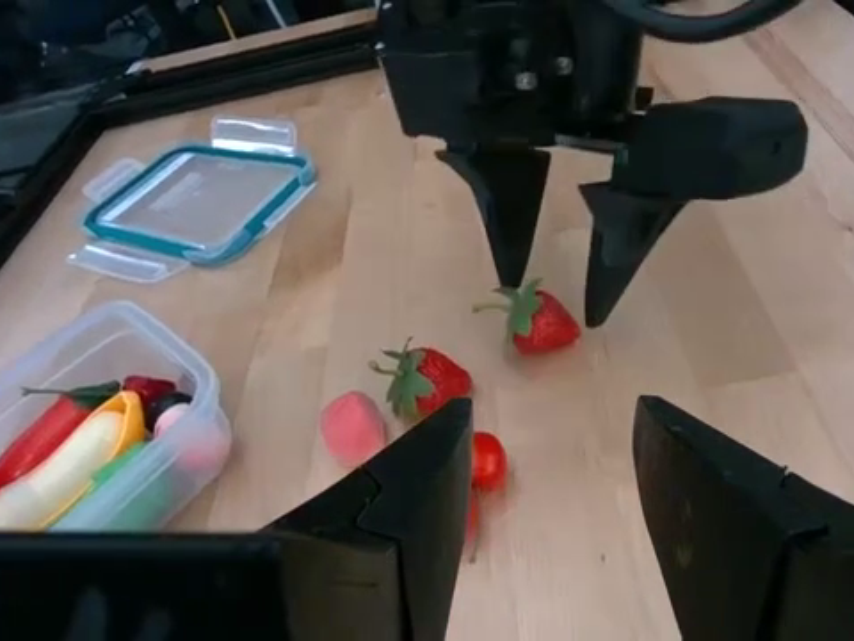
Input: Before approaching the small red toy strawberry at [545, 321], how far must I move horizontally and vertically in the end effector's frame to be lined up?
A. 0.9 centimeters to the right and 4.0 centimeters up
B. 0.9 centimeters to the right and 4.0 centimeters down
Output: B
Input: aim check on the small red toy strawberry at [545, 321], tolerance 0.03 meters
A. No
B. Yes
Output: A
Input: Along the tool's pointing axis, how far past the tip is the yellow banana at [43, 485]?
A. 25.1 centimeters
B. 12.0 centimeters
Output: B
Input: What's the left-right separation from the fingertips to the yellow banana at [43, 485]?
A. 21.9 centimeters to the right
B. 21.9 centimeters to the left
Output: B
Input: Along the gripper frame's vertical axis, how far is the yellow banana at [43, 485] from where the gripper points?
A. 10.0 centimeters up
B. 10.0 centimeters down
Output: B
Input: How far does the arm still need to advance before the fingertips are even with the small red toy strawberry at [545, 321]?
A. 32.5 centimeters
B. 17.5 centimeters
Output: B
